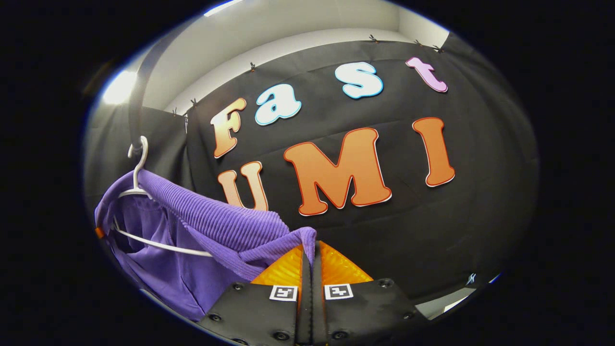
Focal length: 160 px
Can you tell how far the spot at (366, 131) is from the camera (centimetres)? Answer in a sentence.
It's 53.8 cm away.
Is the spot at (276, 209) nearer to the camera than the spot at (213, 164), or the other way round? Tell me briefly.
The spot at (276, 209), by the look of it.
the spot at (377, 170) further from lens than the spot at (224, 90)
No.
